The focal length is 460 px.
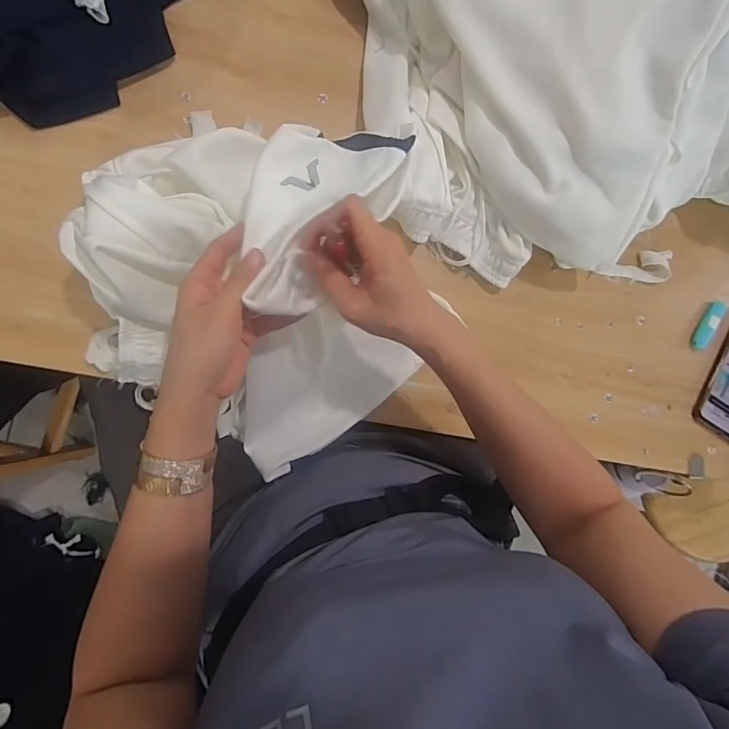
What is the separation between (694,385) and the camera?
0.578m

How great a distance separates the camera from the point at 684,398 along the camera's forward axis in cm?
57.9

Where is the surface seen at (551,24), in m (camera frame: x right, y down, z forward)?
(0.165, -0.299, 0.364)

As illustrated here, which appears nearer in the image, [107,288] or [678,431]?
[107,288]

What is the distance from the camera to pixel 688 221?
0.565 metres

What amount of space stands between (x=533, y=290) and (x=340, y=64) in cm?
34.6

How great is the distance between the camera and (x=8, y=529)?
3.670 ft

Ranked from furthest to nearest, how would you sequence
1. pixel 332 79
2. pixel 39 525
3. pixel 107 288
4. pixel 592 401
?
pixel 39 525, pixel 592 401, pixel 332 79, pixel 107 288

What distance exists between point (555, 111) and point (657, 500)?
687mm

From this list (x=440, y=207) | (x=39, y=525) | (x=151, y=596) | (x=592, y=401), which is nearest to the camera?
(x=151, y=596)

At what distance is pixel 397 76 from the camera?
44.8 cm

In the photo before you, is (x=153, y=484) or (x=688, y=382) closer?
(x=153, y=484)

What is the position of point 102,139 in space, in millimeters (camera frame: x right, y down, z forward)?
(-273, -238, 449)

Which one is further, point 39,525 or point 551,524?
point 39,525

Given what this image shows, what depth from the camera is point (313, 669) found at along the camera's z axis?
22.9cm

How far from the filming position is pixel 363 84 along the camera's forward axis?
0.477 meters

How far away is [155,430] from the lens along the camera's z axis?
318mm

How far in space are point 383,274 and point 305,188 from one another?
13.4cm

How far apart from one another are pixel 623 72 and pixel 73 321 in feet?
1.868

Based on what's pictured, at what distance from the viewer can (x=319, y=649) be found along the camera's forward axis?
0.769ft

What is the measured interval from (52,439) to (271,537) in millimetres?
825

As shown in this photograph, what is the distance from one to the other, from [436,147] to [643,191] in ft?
0.676

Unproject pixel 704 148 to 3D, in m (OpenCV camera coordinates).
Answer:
(0.334, -0.215, 0.426)
